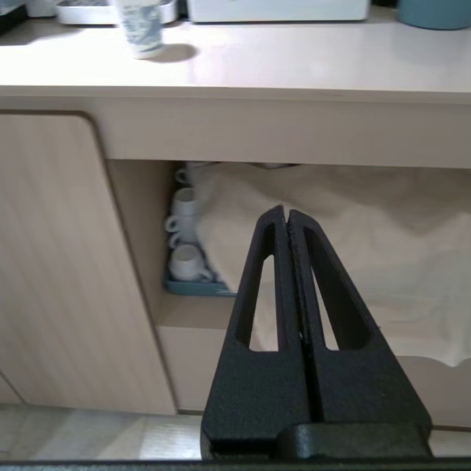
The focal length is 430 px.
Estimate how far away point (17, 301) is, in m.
0.802
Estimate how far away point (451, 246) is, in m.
0.761
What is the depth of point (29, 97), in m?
0.523
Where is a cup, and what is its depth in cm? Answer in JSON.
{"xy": [186, 265], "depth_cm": 87.3}
